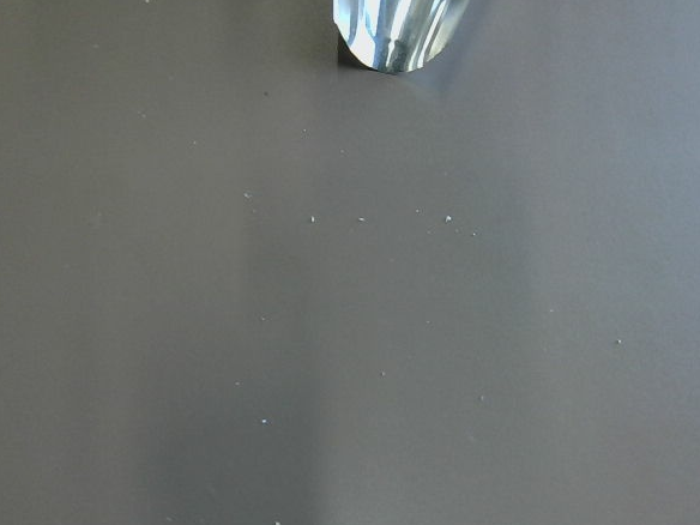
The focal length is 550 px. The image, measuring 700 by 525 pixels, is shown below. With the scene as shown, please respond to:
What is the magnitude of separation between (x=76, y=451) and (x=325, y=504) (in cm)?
14.8

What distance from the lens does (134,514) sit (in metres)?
0.322

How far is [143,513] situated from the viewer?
1.056 feet

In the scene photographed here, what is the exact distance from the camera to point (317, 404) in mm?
324

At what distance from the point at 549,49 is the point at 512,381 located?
20.3 centimetres

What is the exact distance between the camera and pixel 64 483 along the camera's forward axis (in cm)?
32.5

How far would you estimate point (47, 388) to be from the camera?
12.97 inches

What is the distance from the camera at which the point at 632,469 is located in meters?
0.316

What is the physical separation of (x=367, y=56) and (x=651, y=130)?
7.00 inches

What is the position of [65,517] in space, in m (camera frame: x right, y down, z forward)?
(-0.164, 0.146, 0.323)

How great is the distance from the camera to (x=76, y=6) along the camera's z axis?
0.349m

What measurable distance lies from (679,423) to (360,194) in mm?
228

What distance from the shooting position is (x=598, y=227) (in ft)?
1.076

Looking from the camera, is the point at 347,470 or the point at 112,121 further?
the point at 112,121

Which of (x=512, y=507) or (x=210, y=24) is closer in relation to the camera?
(x=512, y=507)

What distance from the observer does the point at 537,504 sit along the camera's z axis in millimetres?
316

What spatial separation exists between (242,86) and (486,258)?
0.597 ft

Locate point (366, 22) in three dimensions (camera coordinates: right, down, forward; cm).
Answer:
(1.0, -14.2, 32.6)

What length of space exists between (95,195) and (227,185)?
80 millimetres

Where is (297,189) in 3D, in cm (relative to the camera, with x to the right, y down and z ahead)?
(-3.2, -4.4, 33.5)
